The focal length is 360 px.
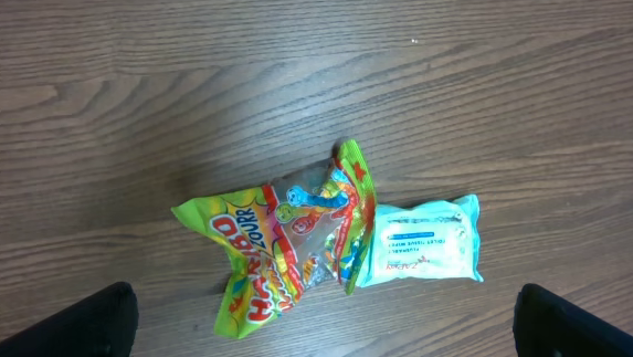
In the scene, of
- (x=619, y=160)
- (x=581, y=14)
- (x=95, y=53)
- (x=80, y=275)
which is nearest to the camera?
(x=95, y=53)

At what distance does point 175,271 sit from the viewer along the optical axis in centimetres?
32.6

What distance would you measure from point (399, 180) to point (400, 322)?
0.150m

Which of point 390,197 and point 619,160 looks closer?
point 390,197

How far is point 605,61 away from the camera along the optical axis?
376 millimetres

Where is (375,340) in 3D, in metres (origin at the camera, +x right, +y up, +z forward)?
(0.061, -0.169, 0.371)

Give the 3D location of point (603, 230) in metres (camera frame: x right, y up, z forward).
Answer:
(0.332, -0.060, 0.406)

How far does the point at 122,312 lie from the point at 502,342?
432mm

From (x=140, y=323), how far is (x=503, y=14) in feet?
1.488

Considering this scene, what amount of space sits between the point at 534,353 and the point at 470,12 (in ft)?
1.137

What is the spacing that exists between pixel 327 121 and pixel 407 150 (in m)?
0.084

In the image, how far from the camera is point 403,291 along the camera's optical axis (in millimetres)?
370

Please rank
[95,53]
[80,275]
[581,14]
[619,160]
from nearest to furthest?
[95,53]
[80,275]
[581,14]
[619,160]

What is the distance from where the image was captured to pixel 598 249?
1.340 feet

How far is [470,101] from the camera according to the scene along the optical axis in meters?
0.355

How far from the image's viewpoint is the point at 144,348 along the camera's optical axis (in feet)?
1.082

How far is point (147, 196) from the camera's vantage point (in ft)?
1.026

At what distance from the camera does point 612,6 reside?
1.212 feet

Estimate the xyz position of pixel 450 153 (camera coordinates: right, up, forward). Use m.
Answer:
(0.135, 0.026, 0.359)

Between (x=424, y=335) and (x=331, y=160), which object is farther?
(x=424, y=335)

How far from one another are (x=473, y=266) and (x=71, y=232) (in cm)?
36.4

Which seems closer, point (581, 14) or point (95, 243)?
point (95, 243)

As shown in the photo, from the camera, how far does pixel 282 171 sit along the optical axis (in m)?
0.331
